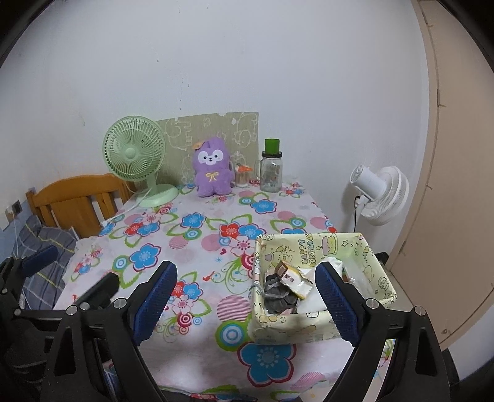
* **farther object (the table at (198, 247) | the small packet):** The table
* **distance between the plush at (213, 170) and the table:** 31 cm
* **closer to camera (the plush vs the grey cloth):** The grey cloth
